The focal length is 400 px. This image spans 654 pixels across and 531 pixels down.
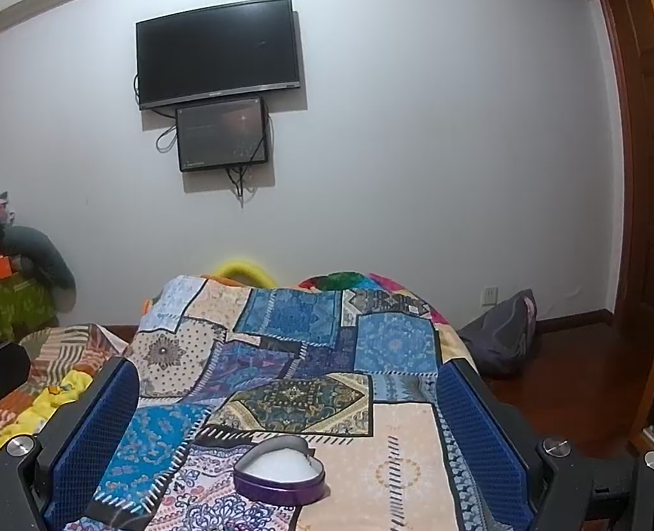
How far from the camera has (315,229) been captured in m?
1.761

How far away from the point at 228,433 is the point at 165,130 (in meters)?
1.517

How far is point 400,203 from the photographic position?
1751 millimetres

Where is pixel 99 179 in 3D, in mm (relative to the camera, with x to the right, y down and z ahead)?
(-1076, -415, 1647)

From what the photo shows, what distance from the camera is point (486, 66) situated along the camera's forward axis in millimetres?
1613

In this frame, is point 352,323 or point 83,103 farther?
point 83,103

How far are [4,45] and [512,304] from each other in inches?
118.67

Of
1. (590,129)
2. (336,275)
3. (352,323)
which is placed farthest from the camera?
(590,129)

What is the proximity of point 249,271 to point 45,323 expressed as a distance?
1095 millimetres

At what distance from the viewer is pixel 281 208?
173.2 centimetres

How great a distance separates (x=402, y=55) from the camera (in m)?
1.590

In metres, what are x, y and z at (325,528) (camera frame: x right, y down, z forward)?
(0.006, 0.258, 0.329)

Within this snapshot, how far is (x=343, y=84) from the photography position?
1.612 m

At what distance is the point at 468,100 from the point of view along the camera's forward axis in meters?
1.650

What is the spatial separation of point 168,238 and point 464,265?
140.4cm

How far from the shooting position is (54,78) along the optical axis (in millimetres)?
1504

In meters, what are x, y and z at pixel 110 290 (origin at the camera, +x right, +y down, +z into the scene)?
(-1.071, 0.132, 1.774)

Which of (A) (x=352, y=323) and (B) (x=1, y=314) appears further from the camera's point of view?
(B) (x=1, y=314)

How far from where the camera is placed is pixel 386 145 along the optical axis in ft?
5.527

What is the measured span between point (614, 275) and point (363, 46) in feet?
6.024

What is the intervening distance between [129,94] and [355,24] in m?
1.092

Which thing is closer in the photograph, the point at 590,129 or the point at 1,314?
the point at 1,314

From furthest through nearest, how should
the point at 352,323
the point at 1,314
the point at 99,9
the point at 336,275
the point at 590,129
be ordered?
1. the point at 590,129
2. the point at 99,9
3. the point at 1,314
4. the point at 336,275
5. the point at 352,323
